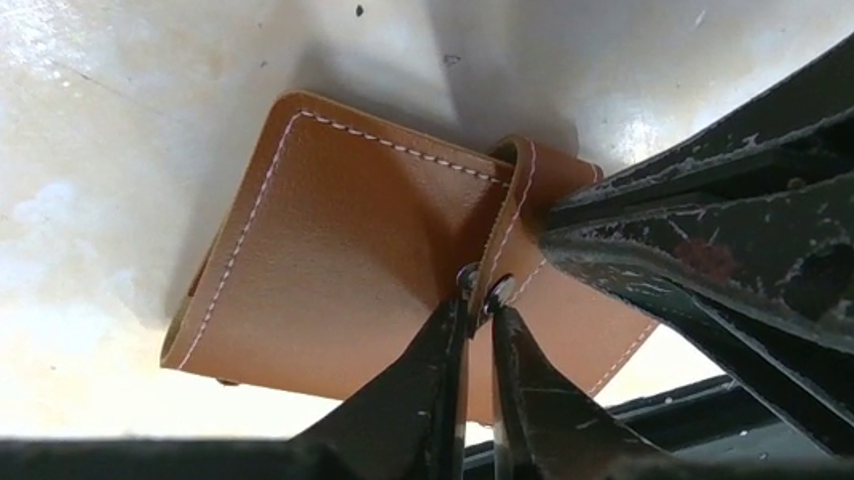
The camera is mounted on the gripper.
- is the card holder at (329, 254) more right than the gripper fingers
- No.
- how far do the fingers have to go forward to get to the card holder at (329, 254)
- 7 millimetres.
